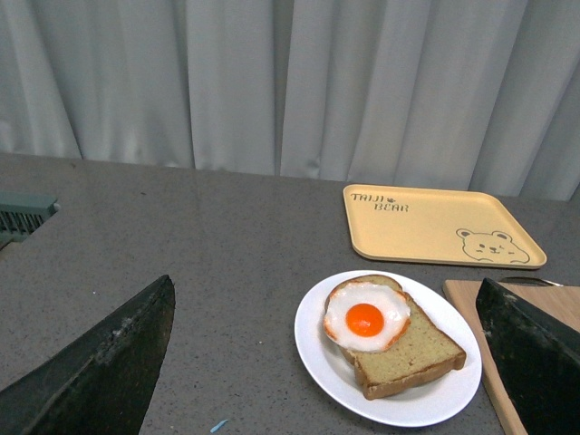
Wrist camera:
forward reach from the jaw tips to the plate at <433, 402> - 13.0 centimeters
end effector advance needed to reach the fried egg - 20.3 centimeters
the fried egg offset from gripper (L/R) - Right 7.2 centimeters
gripper line to the fried egg, vertical (wrist cam) - Down 20.8 centimeters
the plate at <433, 402> lateral side vs the fingertips - Right
